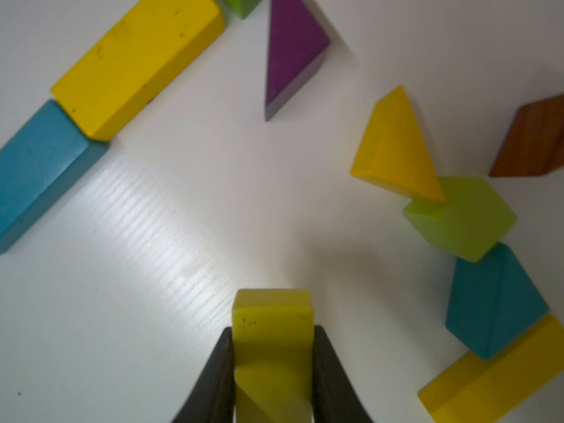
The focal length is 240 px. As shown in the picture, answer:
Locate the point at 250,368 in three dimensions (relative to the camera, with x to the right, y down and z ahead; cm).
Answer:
(-1.1, 5.2, 8.4)

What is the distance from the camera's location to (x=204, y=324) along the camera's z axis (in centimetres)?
14.7

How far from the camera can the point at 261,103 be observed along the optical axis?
0.134 m

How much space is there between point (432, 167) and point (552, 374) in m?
0.139

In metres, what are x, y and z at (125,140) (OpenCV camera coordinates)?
(-0.090, -0.038, 0.131)

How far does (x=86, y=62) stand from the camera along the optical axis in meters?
0.114

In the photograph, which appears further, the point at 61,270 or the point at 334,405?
the point at 61,270

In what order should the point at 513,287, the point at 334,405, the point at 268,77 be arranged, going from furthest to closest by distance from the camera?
the point at 513,287 > the point at 268,77 > the point at 334,405

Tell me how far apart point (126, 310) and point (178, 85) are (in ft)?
0.424

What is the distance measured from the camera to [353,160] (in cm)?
14.1

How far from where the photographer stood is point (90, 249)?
0.136 meters

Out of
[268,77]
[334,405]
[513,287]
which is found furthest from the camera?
[513,287]

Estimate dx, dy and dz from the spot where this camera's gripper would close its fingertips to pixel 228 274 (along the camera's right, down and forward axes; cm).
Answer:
(-2.9, -1.3, 4.9)

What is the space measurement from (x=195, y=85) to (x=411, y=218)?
142mm

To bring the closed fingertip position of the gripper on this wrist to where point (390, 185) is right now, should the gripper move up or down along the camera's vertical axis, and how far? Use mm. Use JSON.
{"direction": "up", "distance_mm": 61}

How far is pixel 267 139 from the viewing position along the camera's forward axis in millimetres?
136

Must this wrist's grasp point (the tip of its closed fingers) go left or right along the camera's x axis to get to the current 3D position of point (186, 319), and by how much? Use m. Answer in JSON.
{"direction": "left", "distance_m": 0.056}

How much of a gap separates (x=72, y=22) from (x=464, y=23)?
0.724 feet

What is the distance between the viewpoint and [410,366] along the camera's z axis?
16.2cm

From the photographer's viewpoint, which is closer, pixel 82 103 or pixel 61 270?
pixel 82 103

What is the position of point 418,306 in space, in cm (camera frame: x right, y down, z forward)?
(8.7, 5.7, 15.7)

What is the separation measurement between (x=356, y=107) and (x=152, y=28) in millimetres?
115

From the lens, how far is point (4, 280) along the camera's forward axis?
0.133 metres

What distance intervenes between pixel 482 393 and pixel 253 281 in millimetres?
147

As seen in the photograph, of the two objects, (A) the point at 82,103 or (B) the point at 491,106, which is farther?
(B) the point at 491,106

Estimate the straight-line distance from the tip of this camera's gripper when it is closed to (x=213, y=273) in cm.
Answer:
6.3

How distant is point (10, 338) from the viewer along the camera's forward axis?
0.451ft
